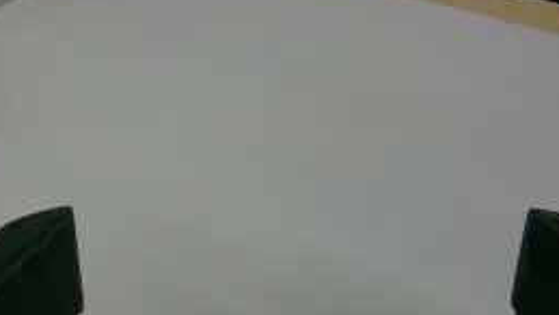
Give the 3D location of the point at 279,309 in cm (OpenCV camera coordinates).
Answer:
(0.0, 6.7, 20.3)

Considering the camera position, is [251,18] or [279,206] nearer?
[279,206]

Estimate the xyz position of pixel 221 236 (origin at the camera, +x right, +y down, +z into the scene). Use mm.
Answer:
(-29, 39, 228)

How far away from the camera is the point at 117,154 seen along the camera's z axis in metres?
0.264

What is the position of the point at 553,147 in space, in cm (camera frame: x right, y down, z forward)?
(15.4, -0.5, 27.3)

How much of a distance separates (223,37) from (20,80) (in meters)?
0.142

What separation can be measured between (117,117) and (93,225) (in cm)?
8.1

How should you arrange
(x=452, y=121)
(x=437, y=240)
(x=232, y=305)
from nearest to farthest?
1. (x=232, y=305)
2. (x=437, y=240)
3. (x=452, y=121)

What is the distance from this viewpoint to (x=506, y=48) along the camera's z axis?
33.6 cm

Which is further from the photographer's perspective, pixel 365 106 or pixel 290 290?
pixel 365 106

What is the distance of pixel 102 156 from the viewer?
26.3cm

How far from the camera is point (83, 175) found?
0.829 ft

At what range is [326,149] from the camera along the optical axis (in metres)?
0.269

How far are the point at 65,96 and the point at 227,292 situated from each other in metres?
0.178

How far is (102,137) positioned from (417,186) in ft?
0.594

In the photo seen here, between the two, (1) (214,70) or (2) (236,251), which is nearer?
(2) (236,251)

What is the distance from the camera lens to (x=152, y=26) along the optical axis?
353 millimetres

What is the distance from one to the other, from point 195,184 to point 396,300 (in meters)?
0.117

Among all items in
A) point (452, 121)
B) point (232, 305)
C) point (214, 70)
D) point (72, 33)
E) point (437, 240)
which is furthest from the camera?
point (72, 33)

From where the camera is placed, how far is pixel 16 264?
0.210 feet

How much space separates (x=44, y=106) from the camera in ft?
0.957

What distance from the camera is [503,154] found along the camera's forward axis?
0.884 ft

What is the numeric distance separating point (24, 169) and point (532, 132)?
0.291 m
